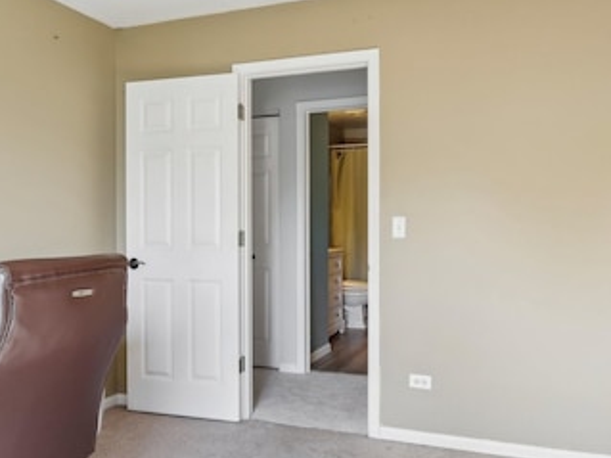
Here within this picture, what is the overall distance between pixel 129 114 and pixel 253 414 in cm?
206

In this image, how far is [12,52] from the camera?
283 centimetres

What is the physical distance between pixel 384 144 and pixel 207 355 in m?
1.64

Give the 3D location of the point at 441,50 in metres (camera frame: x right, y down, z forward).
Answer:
(0.73, -0.95, 2.82)

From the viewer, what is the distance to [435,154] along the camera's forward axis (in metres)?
2.83

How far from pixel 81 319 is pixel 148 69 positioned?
2408 millimetres

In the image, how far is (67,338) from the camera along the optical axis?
149cm

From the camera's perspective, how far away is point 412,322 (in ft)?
9.44

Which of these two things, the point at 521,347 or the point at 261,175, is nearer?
the point at 521,347

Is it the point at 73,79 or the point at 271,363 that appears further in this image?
the point at 271,363

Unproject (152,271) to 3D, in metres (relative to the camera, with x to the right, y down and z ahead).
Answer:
(-0.97, 0.26, 3.34)

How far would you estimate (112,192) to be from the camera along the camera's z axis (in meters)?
3.55

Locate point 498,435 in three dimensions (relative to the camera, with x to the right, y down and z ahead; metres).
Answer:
(0.99, 1.06, 2.73)

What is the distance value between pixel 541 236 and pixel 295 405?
1.89 m

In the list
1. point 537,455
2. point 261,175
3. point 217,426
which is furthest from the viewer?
point 261,175

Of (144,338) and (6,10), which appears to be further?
(144,338)

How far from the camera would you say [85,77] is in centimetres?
334

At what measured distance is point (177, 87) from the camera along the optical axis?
327 centimetres

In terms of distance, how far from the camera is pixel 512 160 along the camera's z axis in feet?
8.84

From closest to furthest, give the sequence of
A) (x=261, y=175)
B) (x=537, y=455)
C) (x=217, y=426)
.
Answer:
1. (x=537, y=455)
2. (x=217, y=426)
3. (x=261, y=175)

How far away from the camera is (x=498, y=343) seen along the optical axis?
2.72 meters

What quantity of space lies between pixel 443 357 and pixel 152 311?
1.79m

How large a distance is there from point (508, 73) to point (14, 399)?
8.35 feet
